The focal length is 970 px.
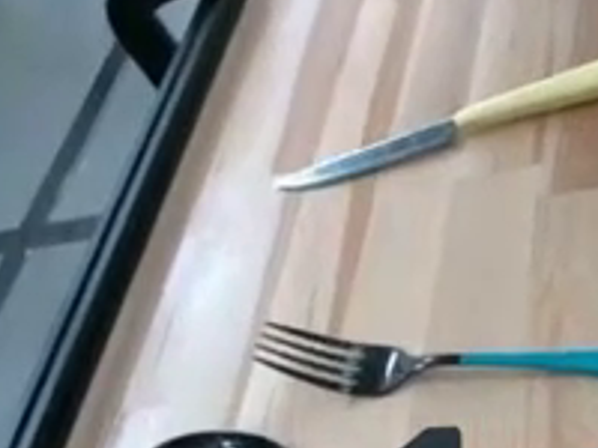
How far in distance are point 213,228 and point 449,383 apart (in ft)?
0.631

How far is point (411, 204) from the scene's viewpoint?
0.481 m

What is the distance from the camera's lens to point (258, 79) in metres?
0.625

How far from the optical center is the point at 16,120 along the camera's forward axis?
2.720 metres

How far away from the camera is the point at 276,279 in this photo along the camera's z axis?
49.2 cm

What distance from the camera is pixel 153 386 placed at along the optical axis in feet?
1.587

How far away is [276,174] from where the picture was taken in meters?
0.550

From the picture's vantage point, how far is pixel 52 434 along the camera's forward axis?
1.606 ft

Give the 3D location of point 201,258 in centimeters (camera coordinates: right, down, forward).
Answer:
(-4.8, 1.9, 53.3)

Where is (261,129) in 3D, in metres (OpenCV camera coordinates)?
(-0.018, -0.053, 0.587)

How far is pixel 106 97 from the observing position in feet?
8.439

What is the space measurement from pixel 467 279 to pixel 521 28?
0.576 ft

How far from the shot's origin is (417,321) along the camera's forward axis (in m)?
0.428

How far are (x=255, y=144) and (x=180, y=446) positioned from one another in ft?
0.709

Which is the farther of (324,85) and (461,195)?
(324,85)

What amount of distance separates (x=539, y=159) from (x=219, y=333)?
176mm

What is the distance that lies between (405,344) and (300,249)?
96 millimetres

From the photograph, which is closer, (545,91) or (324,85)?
(545,91)

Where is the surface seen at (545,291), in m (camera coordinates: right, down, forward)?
(0.105, 0.028, 0.402)

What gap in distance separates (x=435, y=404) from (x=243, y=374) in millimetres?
104
